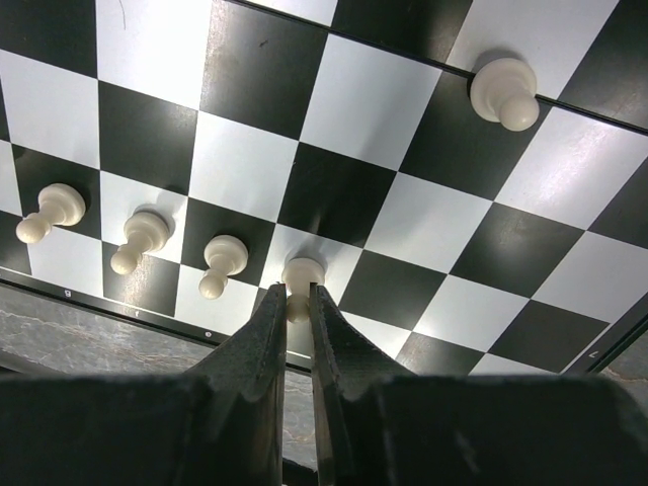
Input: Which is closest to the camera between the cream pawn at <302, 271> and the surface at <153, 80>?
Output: the surface at <153, 80>
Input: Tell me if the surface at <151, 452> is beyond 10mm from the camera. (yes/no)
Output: yes
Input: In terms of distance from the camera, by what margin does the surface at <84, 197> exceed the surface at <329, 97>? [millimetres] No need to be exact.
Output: 29mm
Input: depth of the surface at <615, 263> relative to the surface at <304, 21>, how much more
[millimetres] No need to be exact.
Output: 34mm
